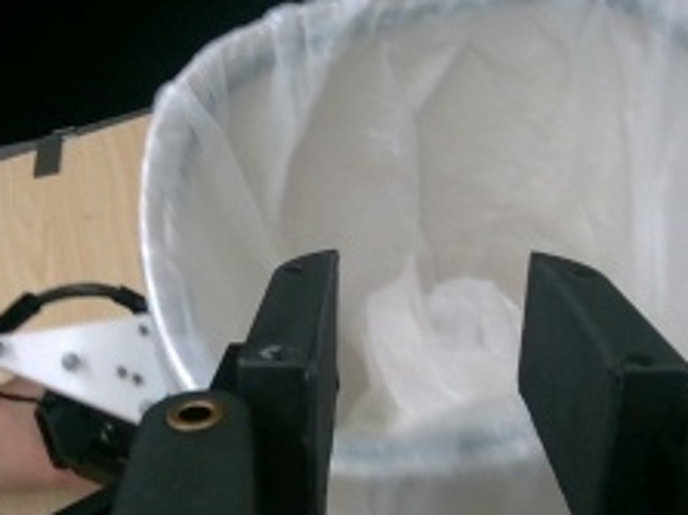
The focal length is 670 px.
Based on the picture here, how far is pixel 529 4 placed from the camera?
0.846 ft

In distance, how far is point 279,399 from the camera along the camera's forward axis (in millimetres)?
74

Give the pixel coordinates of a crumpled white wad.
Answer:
[439, 334]

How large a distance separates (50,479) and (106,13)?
104.5 centimetres

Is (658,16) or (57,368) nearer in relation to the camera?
(658,16)

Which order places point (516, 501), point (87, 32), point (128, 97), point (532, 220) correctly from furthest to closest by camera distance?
point (128, 97)
point (87, 32)
point (532, 220)
point (516, 501)

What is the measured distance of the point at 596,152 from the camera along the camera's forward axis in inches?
11.81

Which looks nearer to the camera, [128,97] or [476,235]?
[476,235]

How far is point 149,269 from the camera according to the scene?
0.606ft

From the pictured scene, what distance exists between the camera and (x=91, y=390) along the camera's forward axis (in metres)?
0.28

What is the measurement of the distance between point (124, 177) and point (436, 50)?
35.6 cm

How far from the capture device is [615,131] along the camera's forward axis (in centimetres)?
28.1

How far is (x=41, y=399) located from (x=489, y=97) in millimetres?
246

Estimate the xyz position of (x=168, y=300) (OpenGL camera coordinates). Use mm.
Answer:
(-46, -11, -178)

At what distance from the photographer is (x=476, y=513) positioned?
0.15 meters

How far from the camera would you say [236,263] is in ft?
0.83

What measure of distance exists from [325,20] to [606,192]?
6.12 inches

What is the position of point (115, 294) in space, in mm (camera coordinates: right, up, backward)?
(-114, -19, -340)
